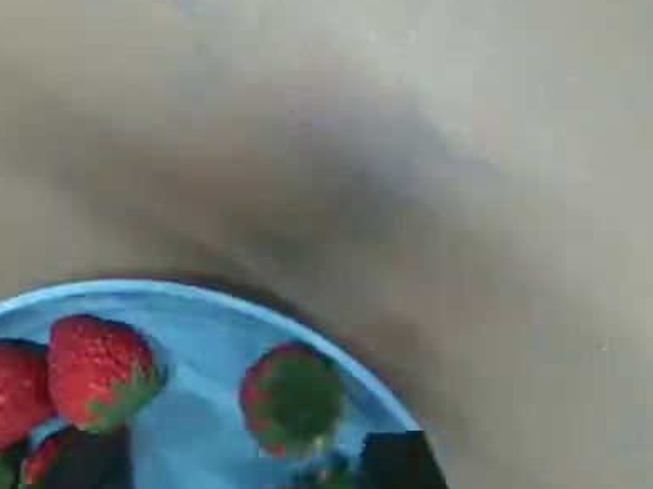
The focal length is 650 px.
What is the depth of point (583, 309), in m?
0.201
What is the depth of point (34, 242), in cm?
20.5
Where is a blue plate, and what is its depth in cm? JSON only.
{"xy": [211, 469], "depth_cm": 21.6}
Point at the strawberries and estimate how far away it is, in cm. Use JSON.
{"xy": [99, 371], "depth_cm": 18.4}
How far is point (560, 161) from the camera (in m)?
0.190
